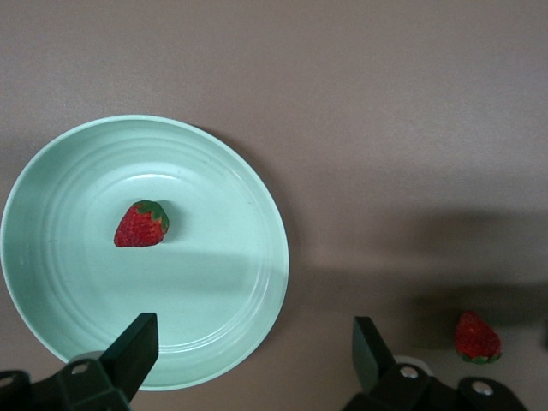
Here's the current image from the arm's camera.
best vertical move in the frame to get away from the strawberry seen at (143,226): down
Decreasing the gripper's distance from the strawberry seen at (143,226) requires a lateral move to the left.
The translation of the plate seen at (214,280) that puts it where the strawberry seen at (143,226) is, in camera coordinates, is 4.1 centimeters to the left, 4.3 centimeters up and 3.4 centimeters back.
